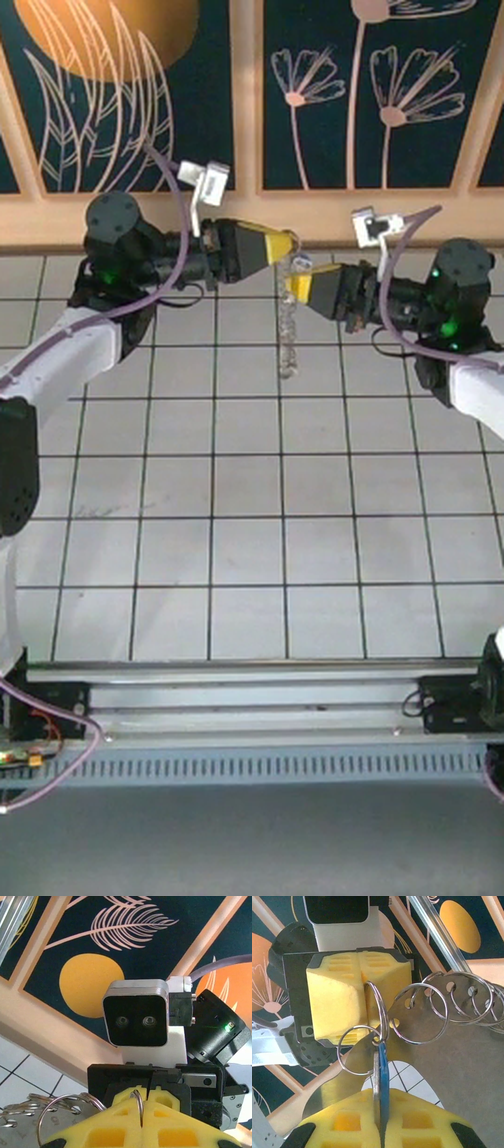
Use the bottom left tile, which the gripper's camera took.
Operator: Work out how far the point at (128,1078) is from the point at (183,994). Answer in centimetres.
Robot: approx. 7.0 cm
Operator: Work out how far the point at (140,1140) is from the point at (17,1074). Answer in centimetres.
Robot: approx. 55.7 cm
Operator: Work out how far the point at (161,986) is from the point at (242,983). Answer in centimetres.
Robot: approx. 57.5 cm
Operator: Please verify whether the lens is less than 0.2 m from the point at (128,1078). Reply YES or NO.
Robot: YES
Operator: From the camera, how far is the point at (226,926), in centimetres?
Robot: approx. 59.7 cm
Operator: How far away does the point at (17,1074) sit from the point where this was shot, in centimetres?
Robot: approx. 55.4 cm
